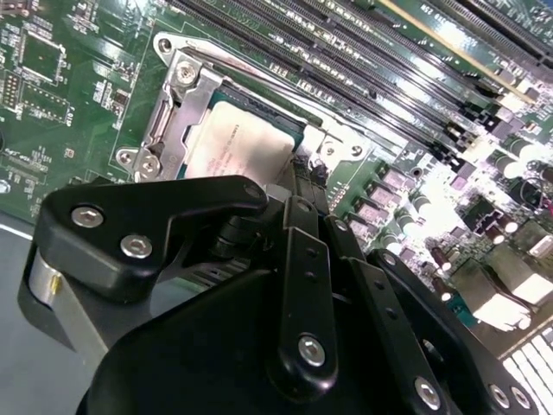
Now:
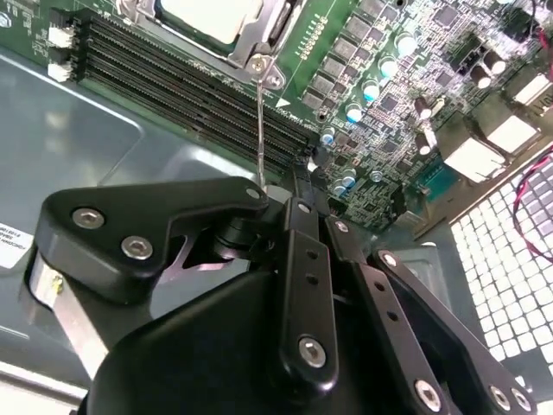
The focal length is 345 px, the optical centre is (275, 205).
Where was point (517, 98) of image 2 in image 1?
[530, 252]
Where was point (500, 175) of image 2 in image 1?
[529, 326]
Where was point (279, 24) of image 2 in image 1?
hidden
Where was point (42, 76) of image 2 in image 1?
hidden
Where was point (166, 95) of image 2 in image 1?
hidden
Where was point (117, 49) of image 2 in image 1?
hidden
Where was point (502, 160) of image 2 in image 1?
[526, 310]
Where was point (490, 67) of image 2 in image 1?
[503, 227]
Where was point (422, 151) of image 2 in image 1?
[443, 298]
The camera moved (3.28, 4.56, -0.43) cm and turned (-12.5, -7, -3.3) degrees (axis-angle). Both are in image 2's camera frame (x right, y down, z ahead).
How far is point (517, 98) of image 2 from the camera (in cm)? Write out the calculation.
Same point in image 1: (530, 252)
Lens distortion: small
Corrected for the turn = (530, 252) rotated by (12.5, 7, 3.3) degrees = (597, 195)
Disparity in y = 195 − 98 = 97 px
Pixels from centre = 195 − 205 = -10 px
Depth = (focal length × move down − pixels from centre × move ahead) / disparity = (345 × 4.56 − (-10) × (-0.43)) / 97 = (1573.2 − 4.3) / 97 = 1568.9 / 97 = 16.2 cm
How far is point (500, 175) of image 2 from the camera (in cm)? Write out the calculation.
Same point in image 1: (529, 326)
Lens distortion: small
Corrected for the turn = (529, 326) rotated by (12.5, 7, 3.3) degrees = (577, 270)
Disparity in y = 270 − 175 = 95 px
Pixels from centre = 270 − 205 = 65 px
Depth = (focal length × move down − pixels from centre × move ahead) / disparity = (345 × 4.56 − 65 × (-0.43)) / 95 = (1573.2 − (-27.95)) / 95 = 1601.15 / 95 = 16.9 cm
